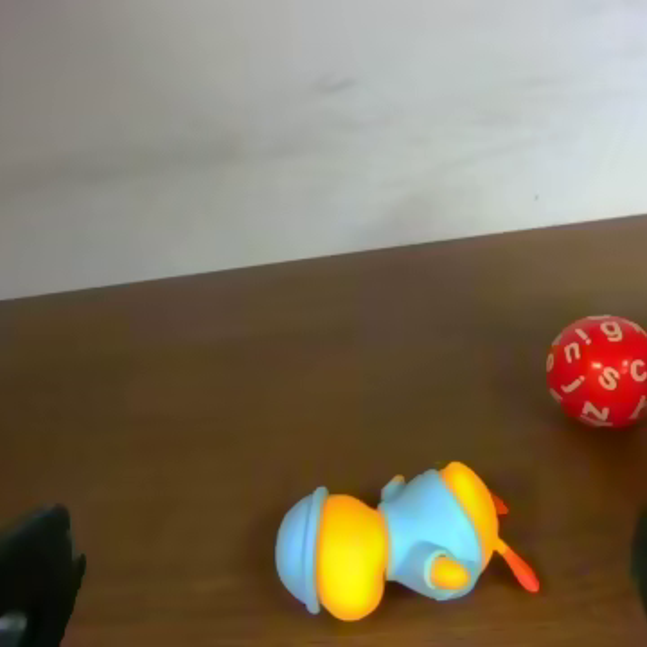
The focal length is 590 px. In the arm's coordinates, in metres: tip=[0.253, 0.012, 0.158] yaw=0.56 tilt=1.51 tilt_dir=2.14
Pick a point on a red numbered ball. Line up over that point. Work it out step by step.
Red numbered ball: pixel (604, 360)
Spot straight below the gripper: below the picture
Gap right in the picture ≈ 0.117 m
Gap up in the picture ≈ 0.200 m
Picture right, in the arm's axes = (cos(yaw), sin(yaw)) = (cos(0.56), sin(0.56)) = (0.847, 0.531)
Picture up, in the arm's axes = (-sin(yaw), cos(yaw)) = (-0.531, 0.847)
Move = gap right * picture right + gap up * picture up = 0.117 * (0.847, 0.531) + 0.200 * (-0.531, 0.847) = (-0.007, 0.232) m
New position = tip + move = (0.253, 0.012) + (-0.007, 0.232) = (0.246, 0.244) m
Length of the move = sqrt((-0.007)^2 + 0.232^2) = 0.232 m
Lined up before moving (within 0.02 m)? 0.232 >= 0.02, so no
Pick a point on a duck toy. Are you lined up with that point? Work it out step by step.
Duck toy: pixel (421, 541)
Spot straight below the gripper: below the picture
Gap right in the picture ≈ 0.007 m
Gap up in the picture ≈ 0.104 m
Picture right, in the arm's axes = (cos(yaw), sin(yaw)) = (cos(0.56), sin(0.56)) = (0.847, 0.531)
Picture up, in the arm's axes = (-sin(yaw), cos(yaw)) = (-0.531, 0.847)
Move = gap right * picture right + gap up * picture up = 0.007 * (0.847, 0.531) + 0.104 * (-0.531, 0.847) = (-0.049, 0.092) m
New position = tip + move = (0.253, 0.012) + (-0.049, 0.092) = (0.204, 0.104) m
Length of the move = sqrt((-0.049)^2 + 0.092^2) = 0.104 m
Lined up (within 0.02 m)? 0.104 >= 0.02, so no
